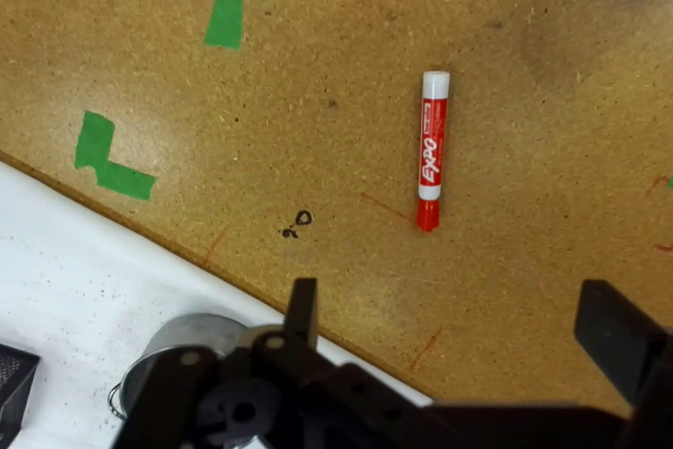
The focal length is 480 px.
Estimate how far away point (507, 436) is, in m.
0.087
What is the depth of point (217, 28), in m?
0.325
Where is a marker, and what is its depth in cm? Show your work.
Pixel: (431, 151)
Endpoints: (429, 231), (437, 71)
Apparent size = sqrt((437 - 429)^2 + (231 - 71)^2) = 160 px
True size ≈ 12.2 cm
Distance from the camera = focal length * true size / apparent size = 480 * 12.2 / 160 = 36.6 cm
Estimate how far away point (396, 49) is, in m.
0.339
